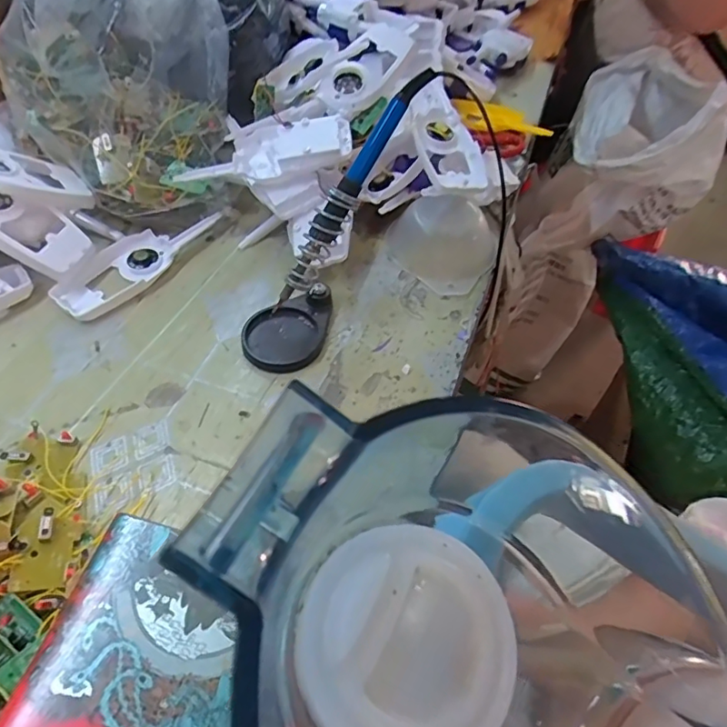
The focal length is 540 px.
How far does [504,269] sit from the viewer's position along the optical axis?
27.66 inches

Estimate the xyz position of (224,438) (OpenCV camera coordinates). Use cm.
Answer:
(-10.4, 5.6, 40.1)

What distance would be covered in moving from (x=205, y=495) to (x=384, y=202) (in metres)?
0.31

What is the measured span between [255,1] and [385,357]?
1.336 feet

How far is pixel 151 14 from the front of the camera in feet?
1.78

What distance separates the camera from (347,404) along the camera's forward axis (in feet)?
1.38

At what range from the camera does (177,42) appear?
1.803 ft

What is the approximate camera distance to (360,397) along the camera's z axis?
423 mm

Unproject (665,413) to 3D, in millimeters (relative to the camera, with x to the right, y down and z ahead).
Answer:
(431, 72, 764)

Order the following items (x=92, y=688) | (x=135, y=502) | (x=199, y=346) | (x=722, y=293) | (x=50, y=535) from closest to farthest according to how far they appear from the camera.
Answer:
(x=92, y=688), (x=50, y=535), (x=135, y=502), (x=199, y=346), (x=722, y=293)

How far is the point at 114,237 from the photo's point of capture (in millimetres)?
528

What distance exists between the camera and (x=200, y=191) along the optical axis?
1.717 ft

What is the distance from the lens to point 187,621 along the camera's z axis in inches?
9.33

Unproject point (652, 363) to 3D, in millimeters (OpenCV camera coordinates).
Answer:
(427, 1, 793)

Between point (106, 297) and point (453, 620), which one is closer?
point (453, 620)

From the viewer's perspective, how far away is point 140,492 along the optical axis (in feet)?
1.21

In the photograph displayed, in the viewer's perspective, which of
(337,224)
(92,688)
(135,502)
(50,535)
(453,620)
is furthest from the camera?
(337,224)

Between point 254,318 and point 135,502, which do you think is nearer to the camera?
point 135,502

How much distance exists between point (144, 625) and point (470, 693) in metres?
0.21

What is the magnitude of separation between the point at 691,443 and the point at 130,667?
0.74m

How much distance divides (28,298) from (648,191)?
80.9cm

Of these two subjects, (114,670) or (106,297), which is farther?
(106,297)

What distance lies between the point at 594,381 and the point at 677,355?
0.43 meters
